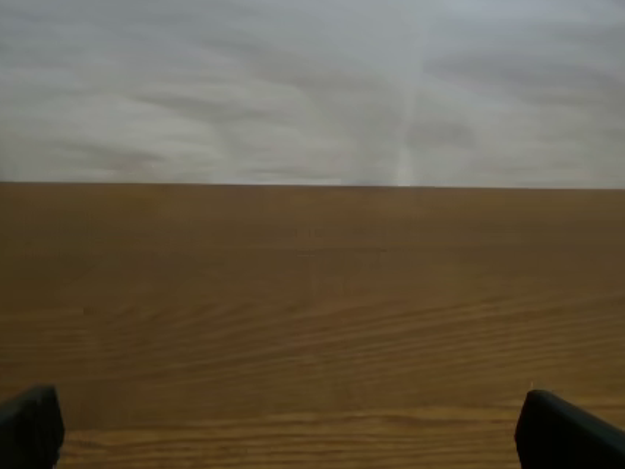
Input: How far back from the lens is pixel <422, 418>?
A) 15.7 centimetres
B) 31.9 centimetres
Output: B
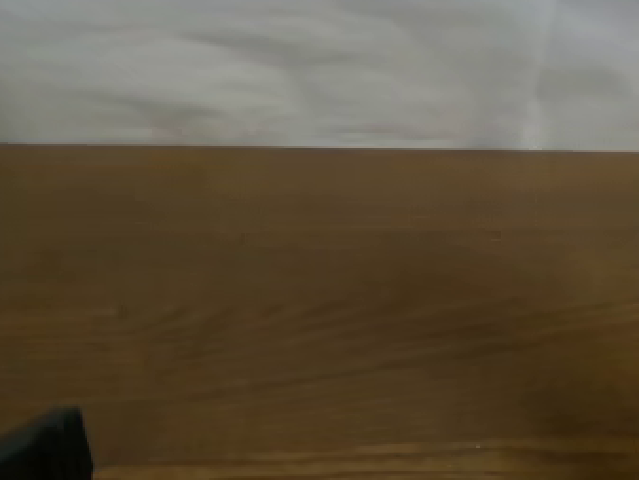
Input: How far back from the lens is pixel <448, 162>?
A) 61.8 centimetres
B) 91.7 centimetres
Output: A
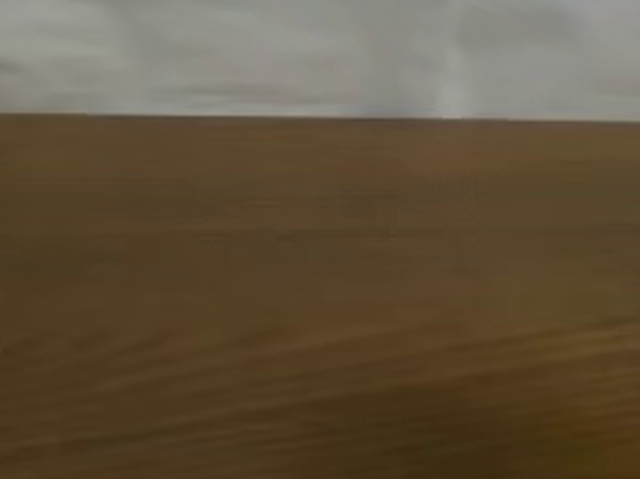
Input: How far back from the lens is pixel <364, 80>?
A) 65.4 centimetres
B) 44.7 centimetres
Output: A
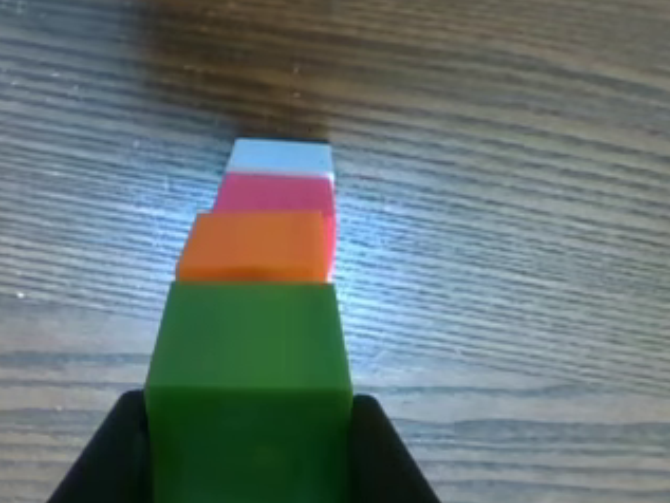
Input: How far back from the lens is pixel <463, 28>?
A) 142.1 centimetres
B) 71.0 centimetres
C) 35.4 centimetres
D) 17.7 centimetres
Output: D
